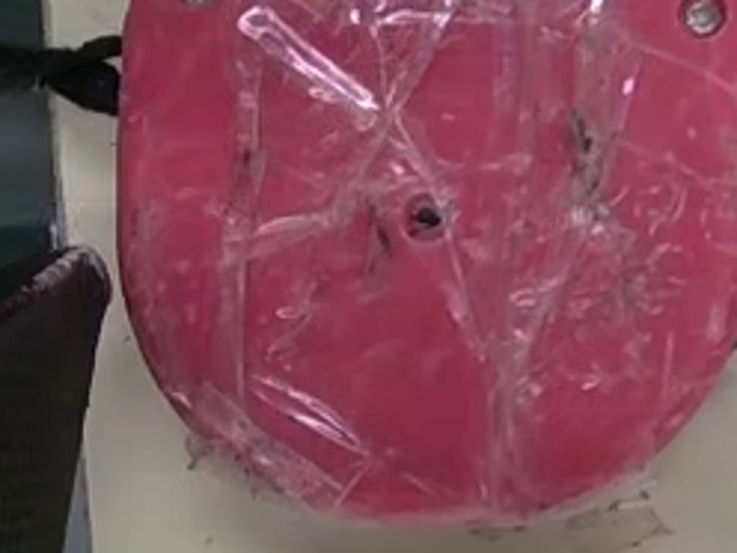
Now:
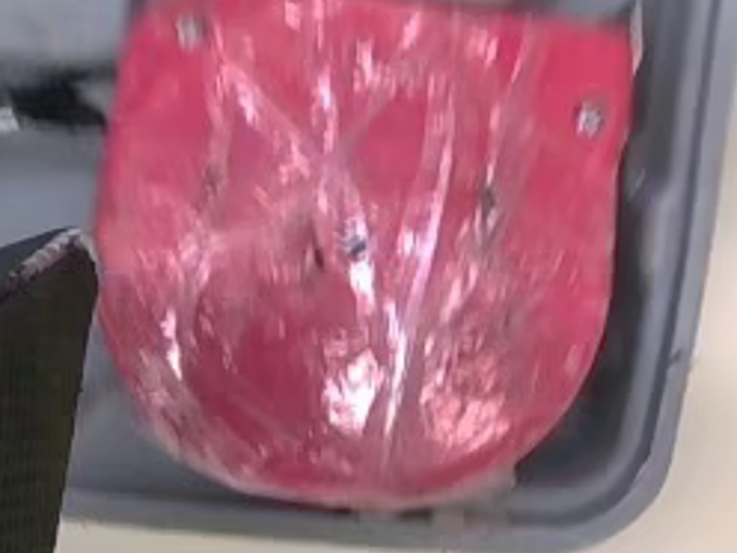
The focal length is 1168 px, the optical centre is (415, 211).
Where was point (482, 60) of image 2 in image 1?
moved
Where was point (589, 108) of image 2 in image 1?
moved
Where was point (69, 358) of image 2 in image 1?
on the gripper
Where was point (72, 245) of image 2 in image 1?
on the gripper
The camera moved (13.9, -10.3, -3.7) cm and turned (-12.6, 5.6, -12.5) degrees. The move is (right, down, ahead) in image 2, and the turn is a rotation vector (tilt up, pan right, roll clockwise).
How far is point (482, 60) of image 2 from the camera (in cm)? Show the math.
Match in image 1: it moved, so can't triangulate
Estimated depth ≈ 13.2 cm
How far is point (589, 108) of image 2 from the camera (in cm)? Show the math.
Match in image 1: it moved, so can't triangulate
Estimated depth ≈ 13.4 cm
